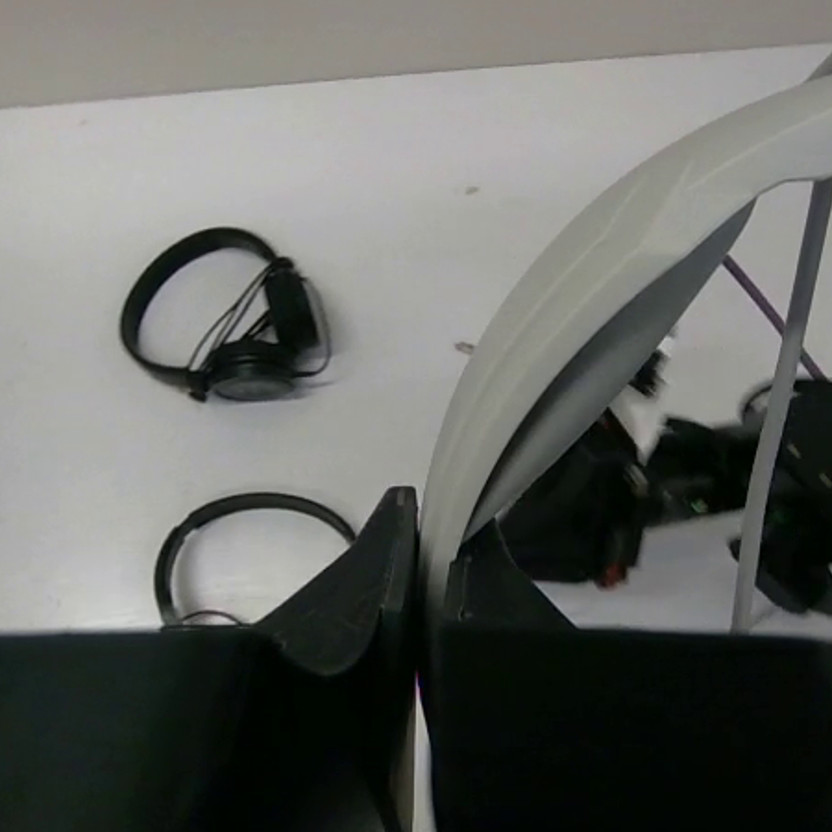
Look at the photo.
Input: need width of the small black headphones seen at (252, 367)
[a] 8.2 cm
[b] 14.3 cm
Output: b
Input: Looking at this photo, what's the depth of the small black headphones seen at (252, 367)?
[a] 32.7 cm
[b] 97.4 cm
[c] 168.1 cm
[d] 56.4 cm
Output: d
